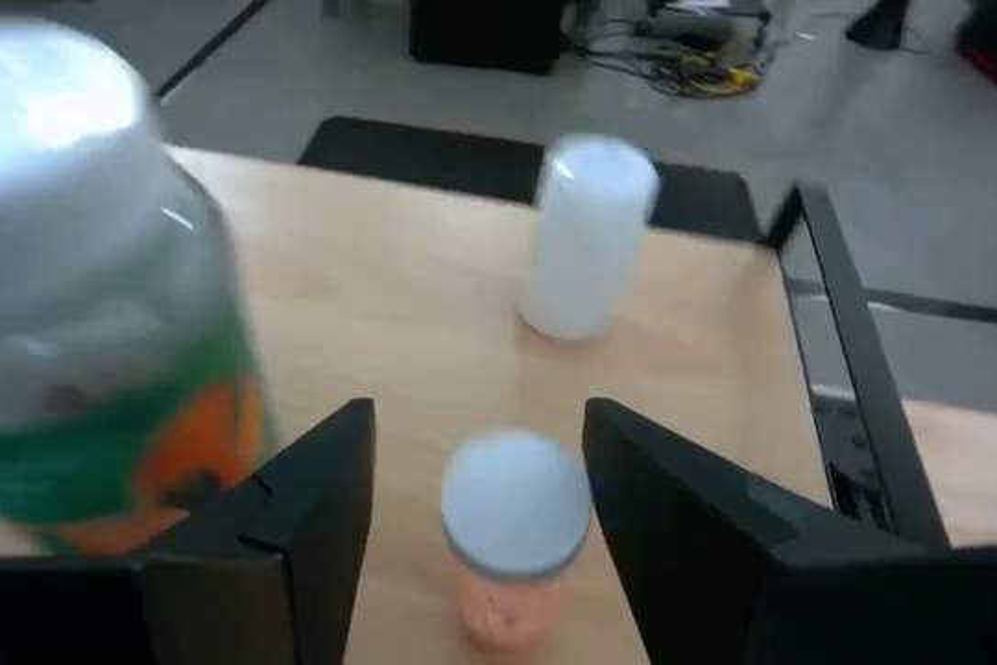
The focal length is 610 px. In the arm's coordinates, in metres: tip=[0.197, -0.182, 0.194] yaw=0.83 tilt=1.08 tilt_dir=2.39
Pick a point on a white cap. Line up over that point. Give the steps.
White cap: pixel (510, 553)
Spot straight below the gripper: (492, 459)
Offset right in the image ~ 0.002 m
Offset up in the image ~ -0.017 m
Image right, in the arm's axes = (cos(yaw), sin(yaw)) = (cos(0.83), sin(0.83)) = (0.675, 0.738)
Image up, in the arm's axes = (-sin(yaw), cos(yaw)) = (-0.738, 0.675)
Move = offset right * image right + offset up * image up = 0.002 * (0.675, 0.738) + (-0.017) * (-0.738, 0.675) = (0.014, -0.010) m
Target = tip + move = (0.197, -0.182) + (0.014, -0.010) = (0.211, -0.192) m
Distance to move = sqrt(0.014**2 + (-0.010)**2) = 0.017 m
Lined up to begin with (within 0.02 m)? 0.017 < 0.02, so yes
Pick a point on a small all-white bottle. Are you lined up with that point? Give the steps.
Small all-white bottle: pixel (584, 235)
Spot straight below the gripper: (492, 459)
Offset right in the image ~ 0.032 m
Offset up in the image ~ 0.081 m
Image right, in the arm's axes = (cos(yaw), sin(yaw)) = (cos(0.83), sin(0.83)) = (0.675, 0.738)
Image up, in the arm's axes = (-sin(yaw), cos(yaw)) = (-0.738, 0.675)
Move = offset right * image right + offset up * image up = 0.032 * (0.675, 0.738) + 0.081 * (-0.738, 0.675) = (-0.038, 0.078) m
Target = tip + move = (0.197, -0.182) + (-0.038, 0.078) = (0.159, -0.104) m
Distance to move = sqrt((-0.038)**2 + 0.078**2) = 0.087 m
Lined up (within 0.02 m)? 0.087 >= 0.02, so no
